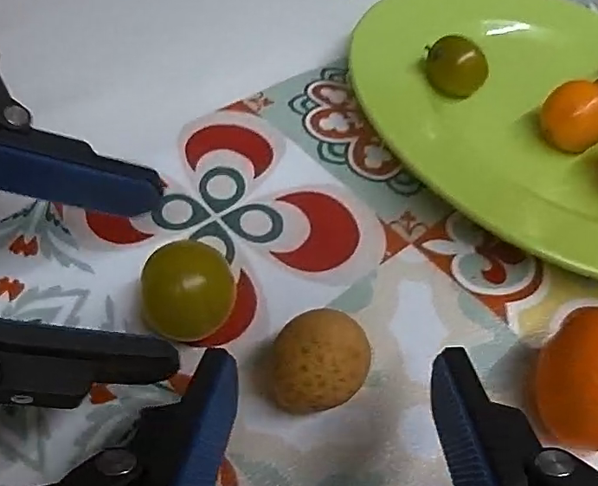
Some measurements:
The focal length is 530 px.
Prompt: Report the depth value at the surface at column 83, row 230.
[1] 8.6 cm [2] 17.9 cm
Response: 2

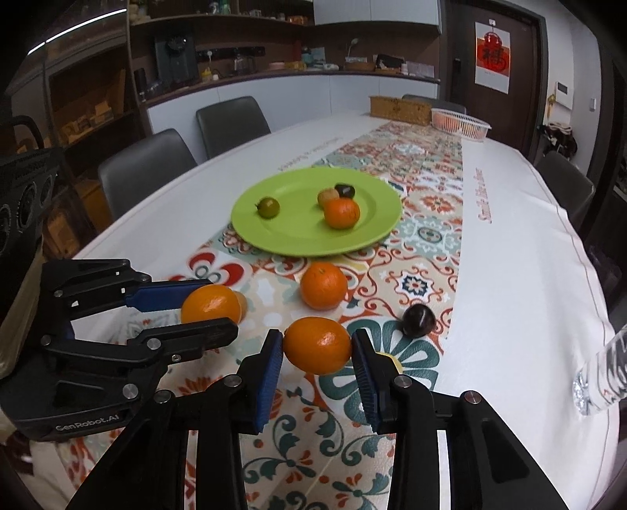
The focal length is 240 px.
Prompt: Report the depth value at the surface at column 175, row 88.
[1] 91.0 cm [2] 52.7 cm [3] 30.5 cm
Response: 1

